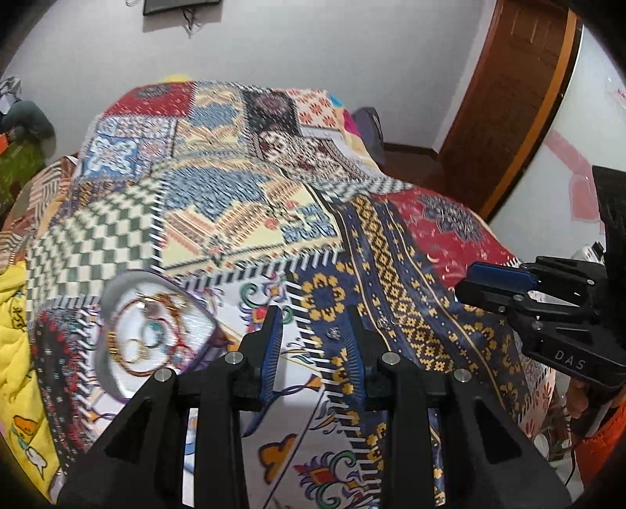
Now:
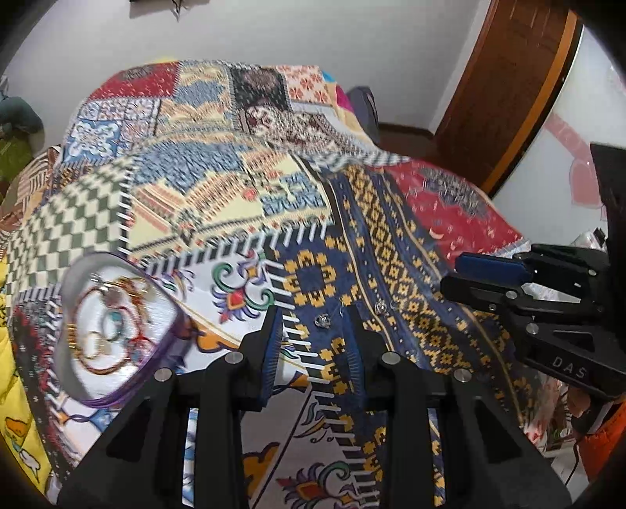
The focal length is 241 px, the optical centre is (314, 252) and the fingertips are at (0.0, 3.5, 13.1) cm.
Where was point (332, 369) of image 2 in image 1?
[342, 372]
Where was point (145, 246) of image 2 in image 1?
[178, 266]
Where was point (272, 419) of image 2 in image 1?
[290, 414]
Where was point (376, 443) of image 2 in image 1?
[378, 436]
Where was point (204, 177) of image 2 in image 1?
[230, 207]
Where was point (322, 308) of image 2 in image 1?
[333, 322]
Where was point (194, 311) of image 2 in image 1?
[223, 323]
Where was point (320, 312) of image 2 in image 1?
[331, 326]
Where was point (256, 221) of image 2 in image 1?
[278, 247]
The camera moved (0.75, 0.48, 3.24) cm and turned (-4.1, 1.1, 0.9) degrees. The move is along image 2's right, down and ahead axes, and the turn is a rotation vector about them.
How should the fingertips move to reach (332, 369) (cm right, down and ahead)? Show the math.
In image 1: (342, 372)
Lens distortion: too large to triangulate
Depth ≈ 14.2 cm
Right of the camera ≈ 1.2 cm
Down from the camera ≈ 7.5 cm
From the fingertips = (right, down, depth) - fingertips = (1.2, 7.5, 14.2) - (0.0, 3.5, 13.1) = (1.2, 4.0, 1.1) cm
Between the fingers? no
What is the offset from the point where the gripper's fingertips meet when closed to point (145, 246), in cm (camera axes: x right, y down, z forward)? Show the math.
In image 1: (178, 266)
Lens distortion: too large to triangulate
Depth ≈ 15.2 cm
Right of the camera ≈ -13.0 cm
Down from the camera ≈ -0.4 cm
From the fingertips = (right, down, depth) - fingertips = (-13.0, -0.4, 15.2) - (0.0, 3.5, 13.1) = (-13.0, -3.9, 2.1) cm
Between the fingers? no
